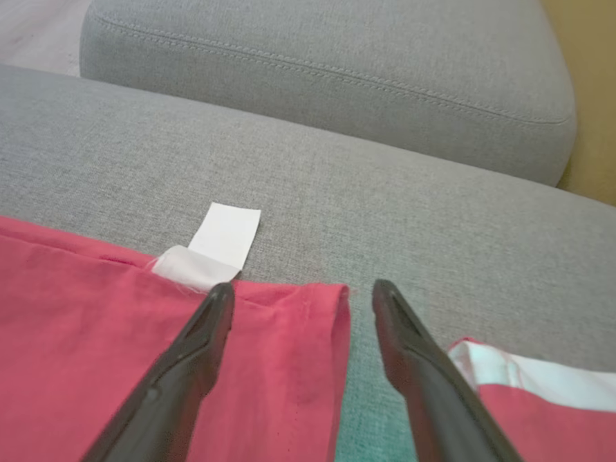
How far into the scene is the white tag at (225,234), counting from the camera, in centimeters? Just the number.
15.7
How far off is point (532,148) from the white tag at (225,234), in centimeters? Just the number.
34.5
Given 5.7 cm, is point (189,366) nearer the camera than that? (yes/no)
No
